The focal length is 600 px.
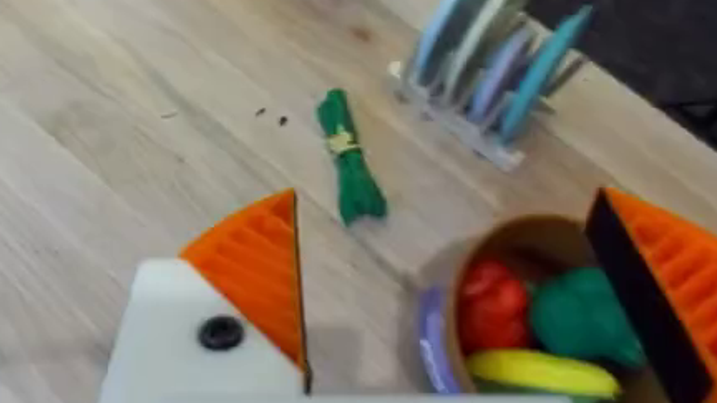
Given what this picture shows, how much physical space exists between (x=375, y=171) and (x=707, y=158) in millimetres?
295

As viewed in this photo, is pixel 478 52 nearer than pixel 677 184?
Yes

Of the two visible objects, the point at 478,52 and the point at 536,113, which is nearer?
the point at 478,52

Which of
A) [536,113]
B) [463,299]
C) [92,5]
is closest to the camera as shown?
[463,299]

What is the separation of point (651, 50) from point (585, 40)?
0.20 meters

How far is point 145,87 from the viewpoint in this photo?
1.494 feet

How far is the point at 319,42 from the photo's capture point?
0.50 meters

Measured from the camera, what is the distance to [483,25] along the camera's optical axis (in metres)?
0.41

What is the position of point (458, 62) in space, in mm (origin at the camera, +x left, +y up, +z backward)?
(-69, 96, -423)

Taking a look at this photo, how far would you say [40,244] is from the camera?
398 mm

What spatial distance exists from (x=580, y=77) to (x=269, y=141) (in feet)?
0.93

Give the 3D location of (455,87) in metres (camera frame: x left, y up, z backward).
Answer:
(-0.070, 0.083, -0.445)

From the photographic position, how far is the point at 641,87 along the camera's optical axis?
68.53 inches

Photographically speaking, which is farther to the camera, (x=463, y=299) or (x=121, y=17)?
(x=121, y=17)

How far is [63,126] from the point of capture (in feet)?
1.41

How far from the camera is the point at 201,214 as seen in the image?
43.1cm

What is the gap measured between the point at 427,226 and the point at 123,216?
8.85 inches

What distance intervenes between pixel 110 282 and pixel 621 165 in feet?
1.37

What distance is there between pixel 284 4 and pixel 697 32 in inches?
68.42

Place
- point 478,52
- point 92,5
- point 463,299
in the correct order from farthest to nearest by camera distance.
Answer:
point 92,5 → point 478,52 → point 463,299

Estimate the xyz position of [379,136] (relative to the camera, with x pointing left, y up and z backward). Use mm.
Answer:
(-16, 52, -486)

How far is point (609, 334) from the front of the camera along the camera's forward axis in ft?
1.17

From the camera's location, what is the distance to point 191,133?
451 mm
